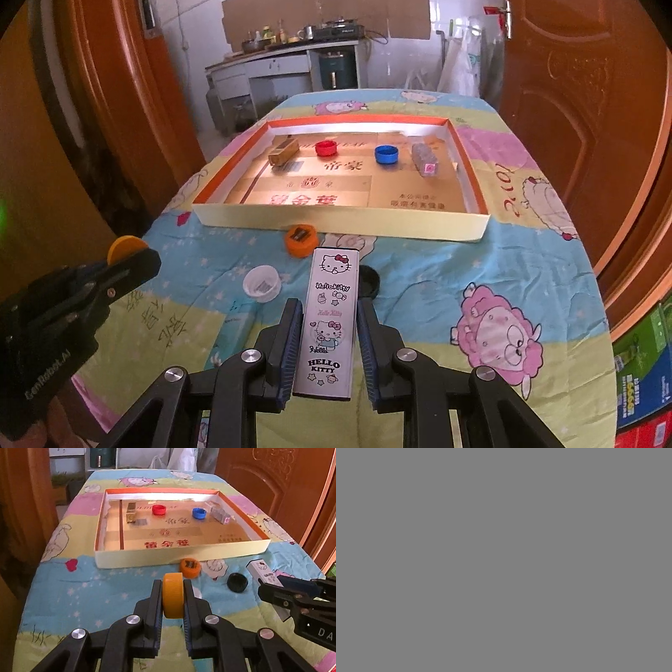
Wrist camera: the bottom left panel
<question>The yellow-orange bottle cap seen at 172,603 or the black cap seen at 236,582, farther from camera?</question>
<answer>the black cap</answer>
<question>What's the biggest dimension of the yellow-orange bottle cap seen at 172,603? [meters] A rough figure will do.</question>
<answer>0.03 m</answer>
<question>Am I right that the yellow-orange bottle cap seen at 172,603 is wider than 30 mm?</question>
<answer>no</answer>
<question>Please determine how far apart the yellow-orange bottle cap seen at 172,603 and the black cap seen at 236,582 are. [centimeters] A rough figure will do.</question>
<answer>17 cm</answer>
